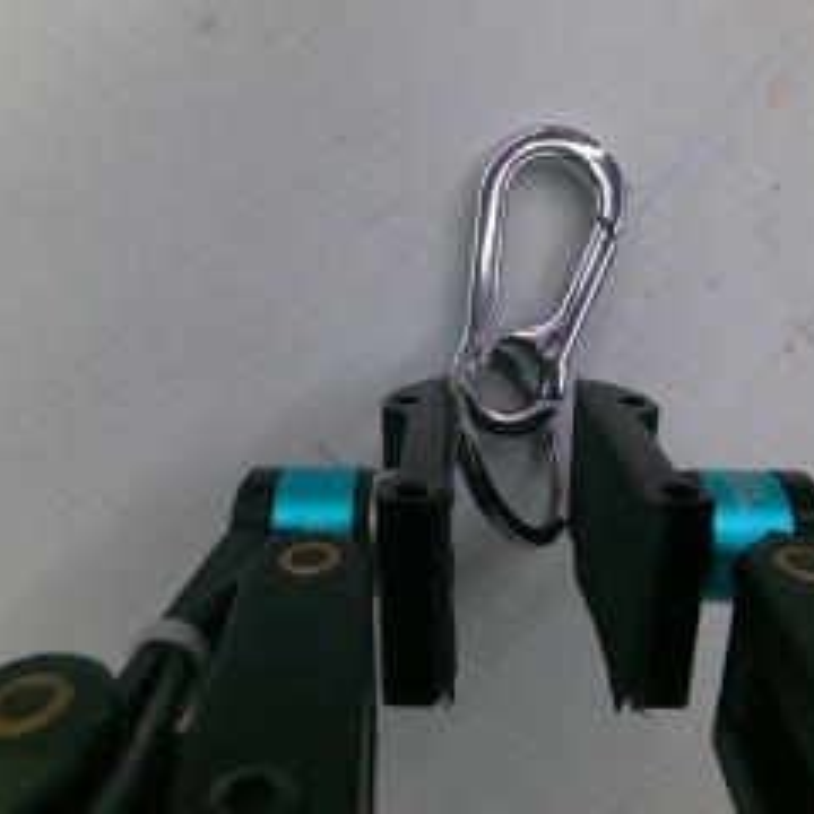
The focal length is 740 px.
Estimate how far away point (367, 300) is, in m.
0.115
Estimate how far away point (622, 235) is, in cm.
11.7
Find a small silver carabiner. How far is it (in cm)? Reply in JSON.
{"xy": [557, 147], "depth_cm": 11.5}
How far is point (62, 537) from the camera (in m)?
0.112
